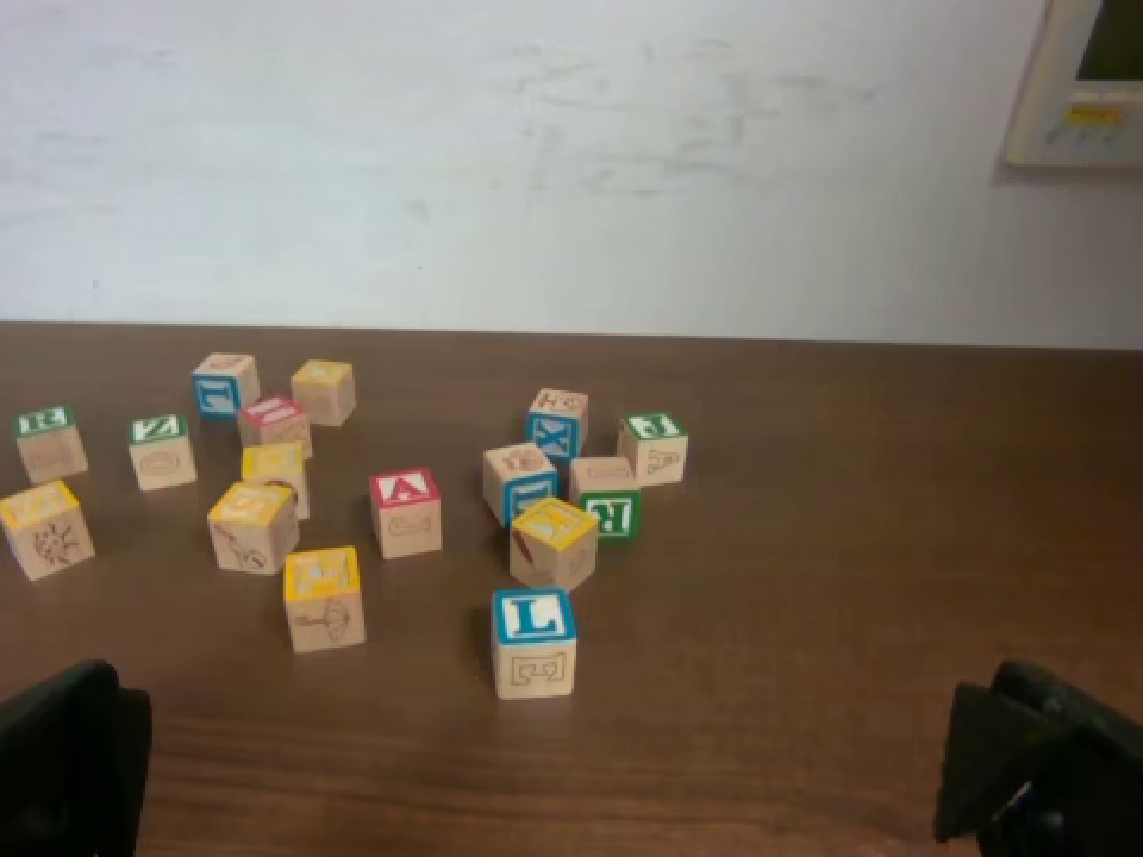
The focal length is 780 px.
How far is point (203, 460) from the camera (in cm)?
45.4
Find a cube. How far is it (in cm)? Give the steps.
Position in the image: (529, 610)
Endpoints: (531, 592), (538, 696)
Span in pixels = sqrt((538 - 531)^2 + (696 - 592)^2) = 104 px
Real span ≈ 4.1 cm
Distance from the camera = focal length * real span / span in pixels = 780 * 4.1 / 104 = 30.7 cm
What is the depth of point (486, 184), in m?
0.57
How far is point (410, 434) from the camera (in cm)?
48.7
